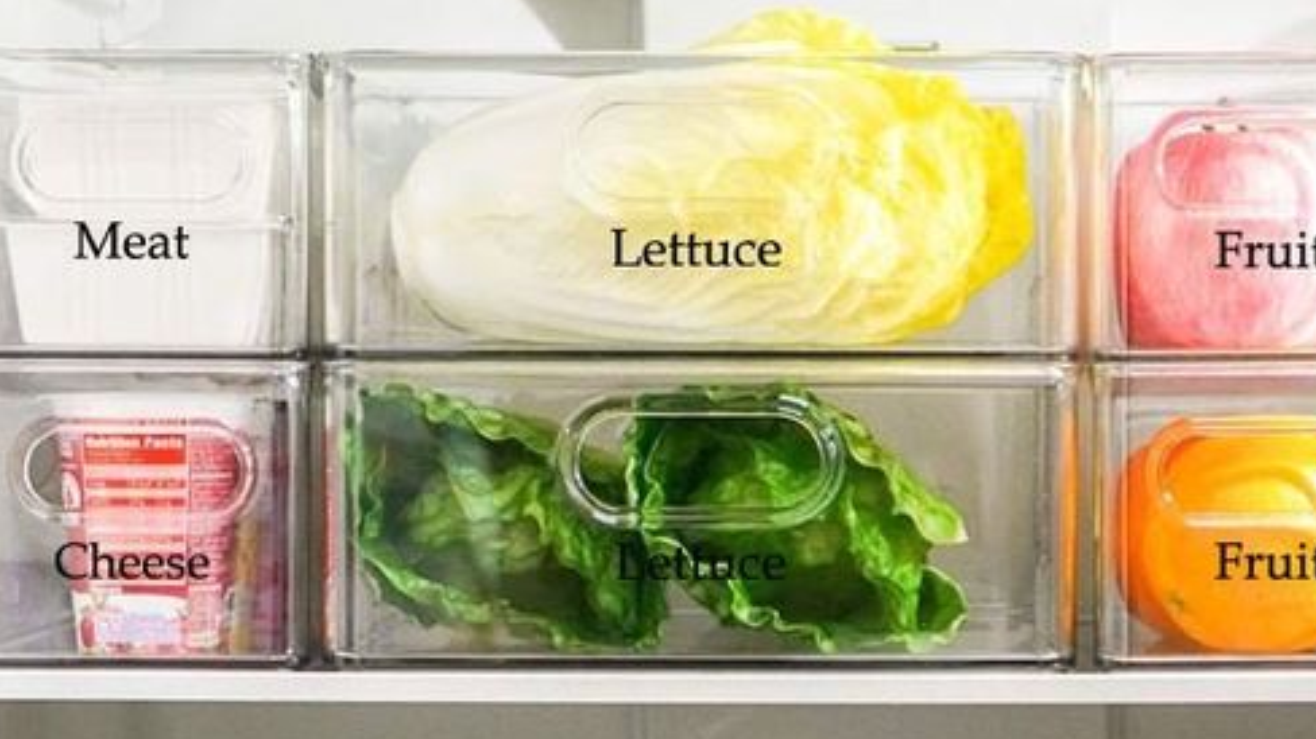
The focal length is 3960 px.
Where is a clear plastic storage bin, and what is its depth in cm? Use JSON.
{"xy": [705, 203], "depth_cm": 122.9}
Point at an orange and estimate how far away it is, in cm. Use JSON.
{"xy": [1255, 532], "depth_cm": 122.6}
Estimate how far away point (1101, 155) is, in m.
1.239
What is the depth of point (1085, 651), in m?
1.269
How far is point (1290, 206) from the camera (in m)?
1.226
